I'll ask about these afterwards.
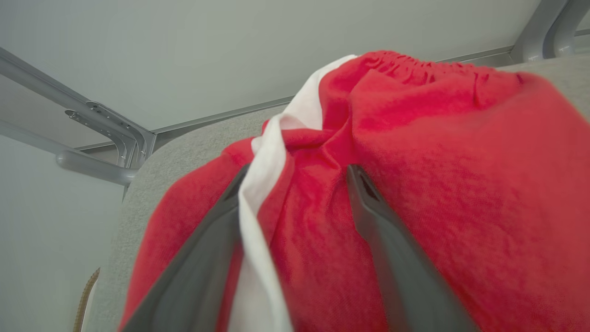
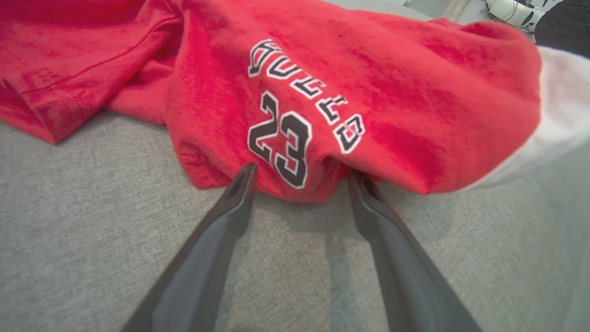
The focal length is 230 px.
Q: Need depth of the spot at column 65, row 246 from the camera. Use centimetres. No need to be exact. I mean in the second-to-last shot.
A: 38
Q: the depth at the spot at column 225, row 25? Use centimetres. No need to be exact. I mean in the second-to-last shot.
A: 33
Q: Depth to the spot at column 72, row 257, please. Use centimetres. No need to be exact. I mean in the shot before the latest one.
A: 38
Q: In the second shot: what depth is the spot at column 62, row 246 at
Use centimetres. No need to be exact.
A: 9
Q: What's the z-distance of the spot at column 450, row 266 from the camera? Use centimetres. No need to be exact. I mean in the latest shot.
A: 13
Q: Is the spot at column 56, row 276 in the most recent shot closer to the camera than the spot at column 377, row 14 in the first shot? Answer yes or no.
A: Yes.
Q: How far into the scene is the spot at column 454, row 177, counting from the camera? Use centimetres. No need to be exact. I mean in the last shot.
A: 8
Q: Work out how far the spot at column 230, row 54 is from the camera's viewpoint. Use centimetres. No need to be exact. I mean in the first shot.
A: 38
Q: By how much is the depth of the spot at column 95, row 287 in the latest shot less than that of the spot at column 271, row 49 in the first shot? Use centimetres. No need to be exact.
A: 29
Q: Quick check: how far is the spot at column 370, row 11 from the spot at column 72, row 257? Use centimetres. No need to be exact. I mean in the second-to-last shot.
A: 65
